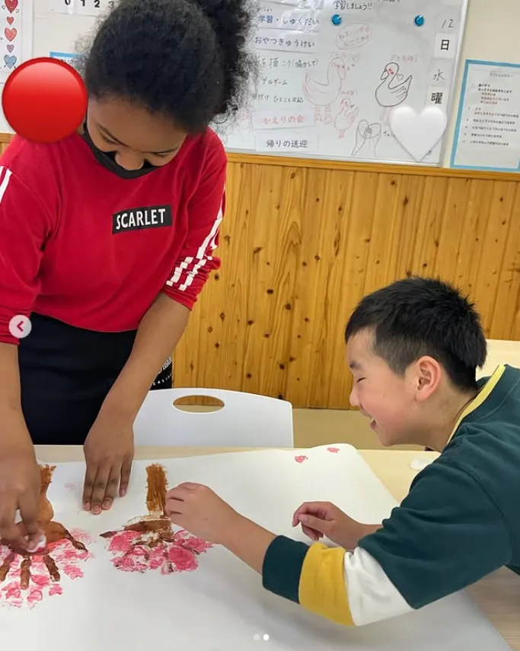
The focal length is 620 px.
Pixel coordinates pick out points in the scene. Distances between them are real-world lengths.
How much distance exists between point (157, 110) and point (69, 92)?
218 mm

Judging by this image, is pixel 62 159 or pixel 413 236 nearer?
pixel 62 159

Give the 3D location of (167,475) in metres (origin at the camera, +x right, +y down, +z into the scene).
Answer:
(-0.14, 0.22, 0.90)

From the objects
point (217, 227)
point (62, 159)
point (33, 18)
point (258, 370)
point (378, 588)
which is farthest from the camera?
point (258, 370)

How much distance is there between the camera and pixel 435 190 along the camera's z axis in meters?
2.36

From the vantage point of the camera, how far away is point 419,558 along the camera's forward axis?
23.3 inches

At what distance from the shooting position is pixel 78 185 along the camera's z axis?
833 millimetres

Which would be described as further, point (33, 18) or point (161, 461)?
point (33, 18)

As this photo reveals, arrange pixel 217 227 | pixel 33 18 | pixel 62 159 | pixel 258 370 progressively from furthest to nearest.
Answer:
pixel 258 370 > pixel 33 18 > pixel 217 227 > pixel 62 159

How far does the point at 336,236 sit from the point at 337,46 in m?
0.67

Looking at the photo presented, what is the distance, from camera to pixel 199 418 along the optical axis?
1.14 metres

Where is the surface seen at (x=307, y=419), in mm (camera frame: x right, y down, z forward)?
(186, 371, 2447)

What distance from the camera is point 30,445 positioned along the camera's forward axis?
773 mm

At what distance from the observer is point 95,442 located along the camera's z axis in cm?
87

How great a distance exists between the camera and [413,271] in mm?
2451

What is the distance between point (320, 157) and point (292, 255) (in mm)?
375

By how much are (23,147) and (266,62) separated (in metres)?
1.60

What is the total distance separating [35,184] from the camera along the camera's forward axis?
31.4 inches

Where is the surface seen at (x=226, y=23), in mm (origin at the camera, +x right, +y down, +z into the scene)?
(-41, -366, 751)

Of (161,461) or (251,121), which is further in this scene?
(251,121)

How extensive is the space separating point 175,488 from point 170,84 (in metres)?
0.47

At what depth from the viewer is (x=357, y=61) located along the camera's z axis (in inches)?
86.5

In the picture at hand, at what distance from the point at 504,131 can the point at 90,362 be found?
192 cm
